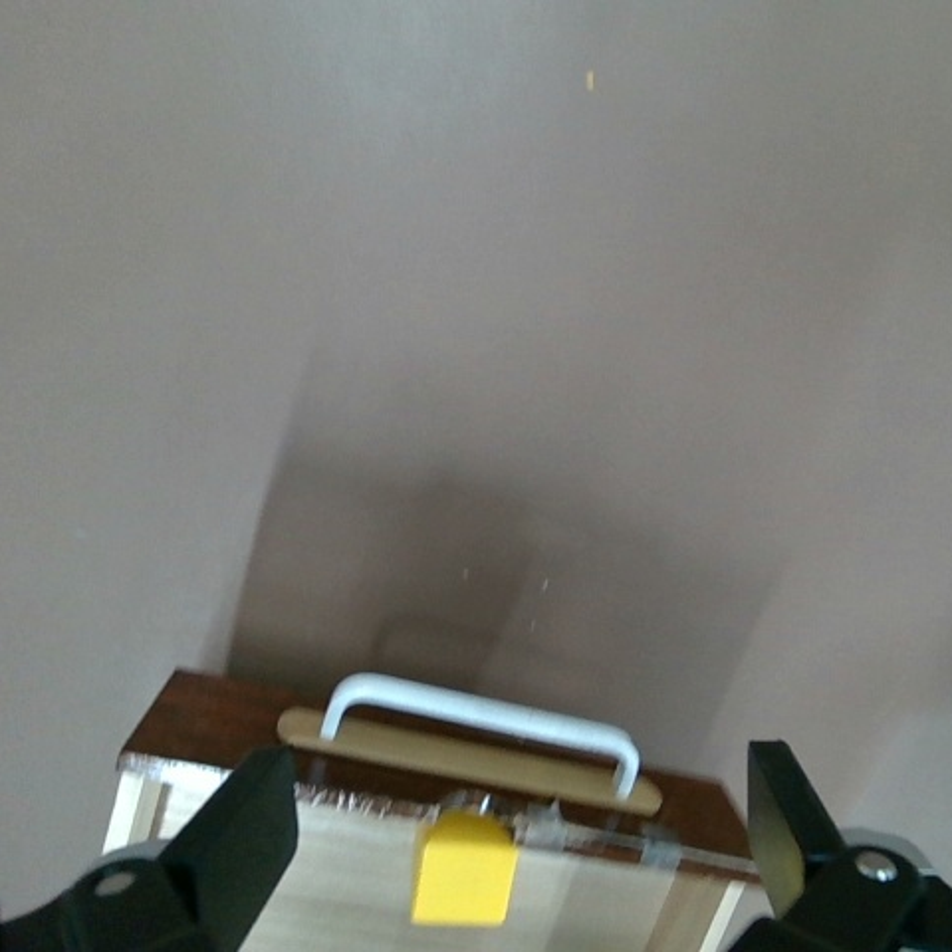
How big a vertical shift, in the gripper's frame, aims the gripper at the block at x=465, y=873 in centimeters? Round it. Answer: 16 centimetres down
How far left or right should I steer the arm to line up with the block at x=465, y=873 in centimeters? Round it. Answer: 4 centimetres left
Q: lateral offset of the handle at x=480, y=718 from the end effector's fingertips. Answer in centimeters. Round it. Answer: 3 centimetres left
how far do the fingers have to go forward to get to the handle at x=480, y=718
Answer in centimeters. Round it. Answer: about 21 centimetres
How far is it, along the gripper's heading, from the fingertips to the block at x=465, y=873 in centimeters? Round it. Answer: about 20 centimetres
